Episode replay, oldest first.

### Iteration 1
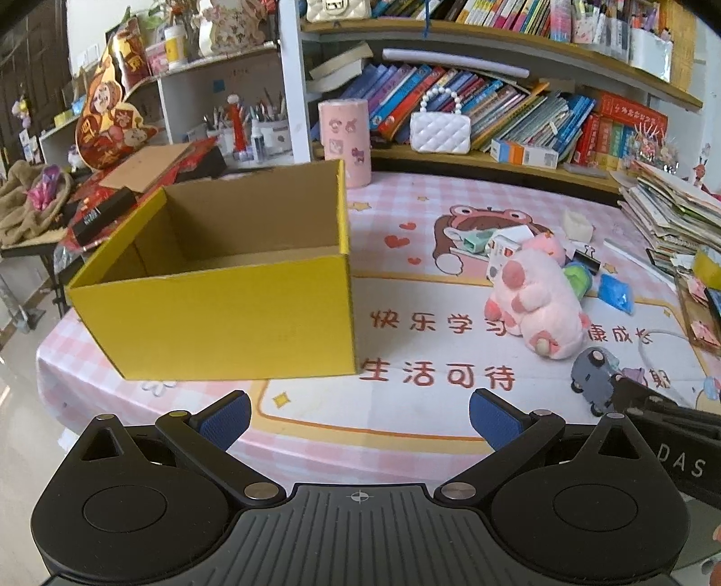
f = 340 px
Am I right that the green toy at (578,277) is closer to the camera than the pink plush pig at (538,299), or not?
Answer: No.

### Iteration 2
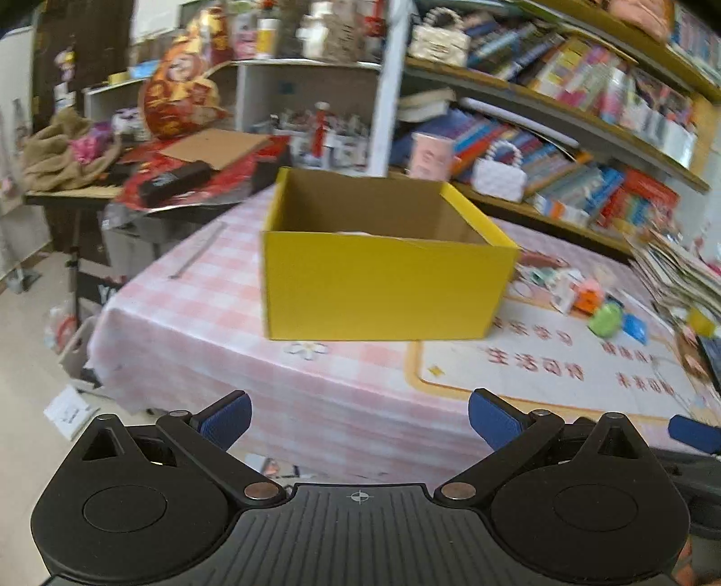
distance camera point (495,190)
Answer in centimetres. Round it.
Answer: Roughly 75 cm.
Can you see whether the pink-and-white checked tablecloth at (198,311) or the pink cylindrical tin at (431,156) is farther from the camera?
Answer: The pink cylindrical tin.
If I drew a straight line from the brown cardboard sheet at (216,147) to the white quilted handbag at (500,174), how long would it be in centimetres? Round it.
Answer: Roughly 72 cm.
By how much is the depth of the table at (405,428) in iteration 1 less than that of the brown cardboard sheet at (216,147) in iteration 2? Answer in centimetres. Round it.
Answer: 48 cm.
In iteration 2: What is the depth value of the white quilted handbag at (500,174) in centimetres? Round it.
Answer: Roughly 73 cm.
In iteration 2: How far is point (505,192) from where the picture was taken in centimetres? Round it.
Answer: Roughly 75 cm.
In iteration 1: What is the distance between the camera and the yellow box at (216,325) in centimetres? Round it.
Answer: Roughly 24 cm.
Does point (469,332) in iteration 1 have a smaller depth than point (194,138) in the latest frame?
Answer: Yes.
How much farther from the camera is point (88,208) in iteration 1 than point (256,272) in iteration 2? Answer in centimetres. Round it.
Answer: 17 cm.
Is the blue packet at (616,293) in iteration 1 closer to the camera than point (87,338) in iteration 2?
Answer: Yes.
